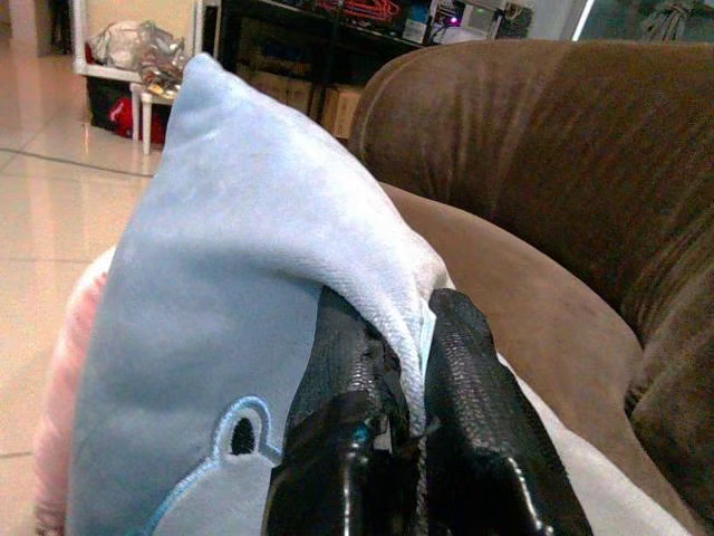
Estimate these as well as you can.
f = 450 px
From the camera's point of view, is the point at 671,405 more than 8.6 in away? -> yep
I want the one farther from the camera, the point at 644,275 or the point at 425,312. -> point at 644,275
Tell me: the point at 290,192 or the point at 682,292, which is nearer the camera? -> point at 290,192
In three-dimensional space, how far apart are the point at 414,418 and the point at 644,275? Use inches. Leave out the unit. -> 24
